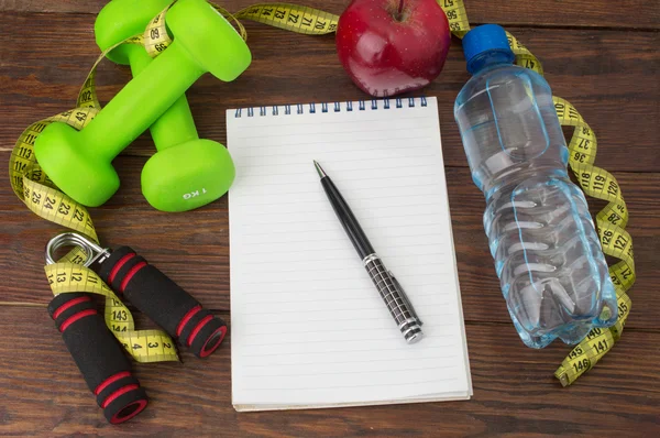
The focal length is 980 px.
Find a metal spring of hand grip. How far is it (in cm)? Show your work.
Location: (78, 242)
Edges: (47, 243), (109, 252)
Span in the image = √((109 - 47)² + (252 - 243)²) = 63 px
Actual span ≈ 4.2 cm
Distance = focal length × actual span / span in the image = 980 × 4.2 / 63 = 65.3 cm
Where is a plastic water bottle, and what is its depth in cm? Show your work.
Location: (531, 198)
Edges: (479, 26), (573, 341)
Span in the image = √((573 - 479)² + (341 - 26)²) = 329 px
Actual span ≈ 22.6 cm
Distance = focal length × actual span / span in the image = 980 × 22.6 / 329 = 67.3 cm
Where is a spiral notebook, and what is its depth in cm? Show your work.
Location: (321, 267)
Edges: (332, 105), (350, 404)
Span in the image = √((350 - 332)² + (404 - 105)²) = 300 px
Actual span ≈ 20.2 cm
Distance = focal length × actual span / span in the image = 980 × 20.2 / 300 = 66.0 cm
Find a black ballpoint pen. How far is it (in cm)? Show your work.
Location: (375, 264)
Edges: (314, 163), (419, 339)
Span in the image = √((419 - 314)² + (339 - 163)²) = 205 px
Actual span ≈ 13.4 cm
Distance = focal length × actual span / span in the image = 980 × 13.4 / 205 = 64.1 cm
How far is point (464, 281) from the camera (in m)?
0.662
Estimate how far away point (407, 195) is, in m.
0.678
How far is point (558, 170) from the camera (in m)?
0.681
